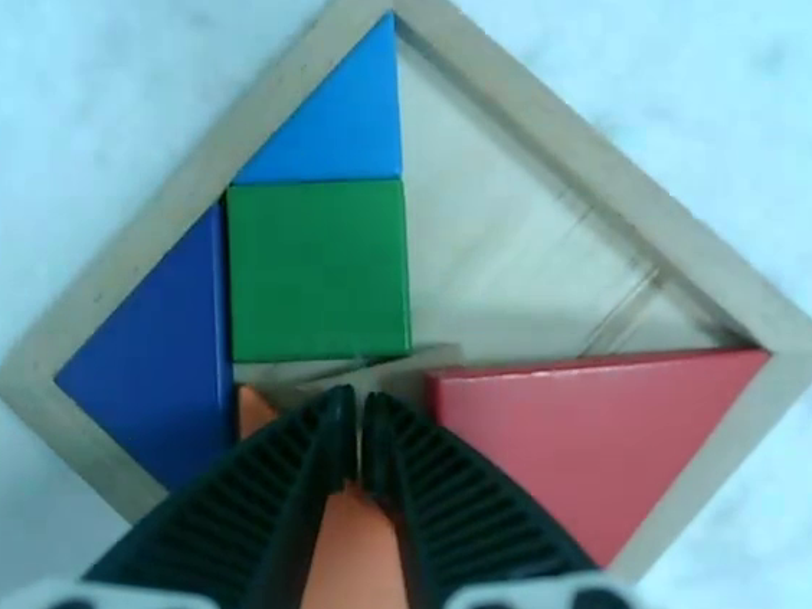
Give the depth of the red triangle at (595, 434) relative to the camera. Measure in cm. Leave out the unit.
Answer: 13.5
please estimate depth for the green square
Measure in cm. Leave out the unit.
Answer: 14.2
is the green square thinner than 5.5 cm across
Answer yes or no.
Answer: yes
